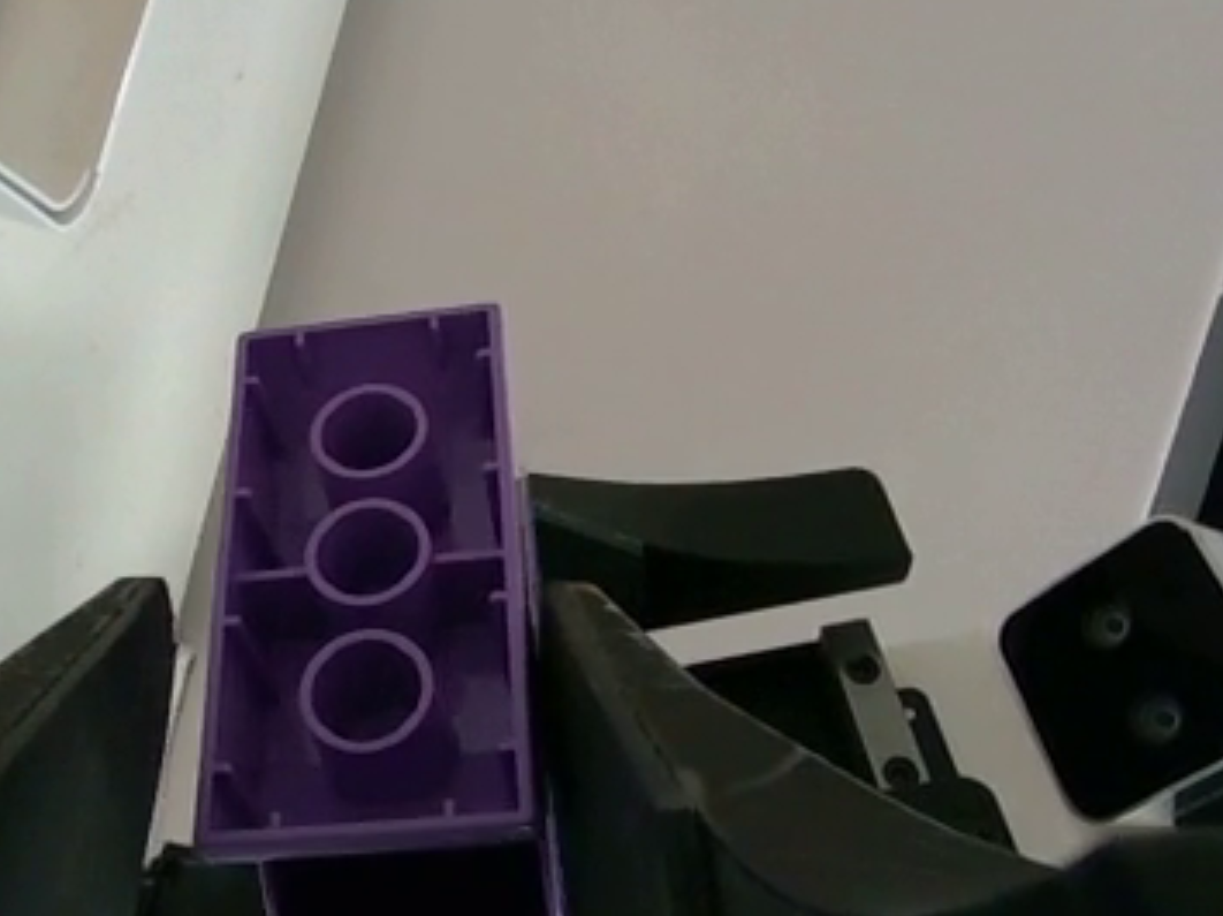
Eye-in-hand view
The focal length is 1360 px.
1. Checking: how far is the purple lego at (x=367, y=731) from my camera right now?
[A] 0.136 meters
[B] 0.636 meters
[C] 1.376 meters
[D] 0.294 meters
[A] 0.136 meters
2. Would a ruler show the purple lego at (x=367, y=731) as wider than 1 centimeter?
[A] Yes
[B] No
[A] Yes
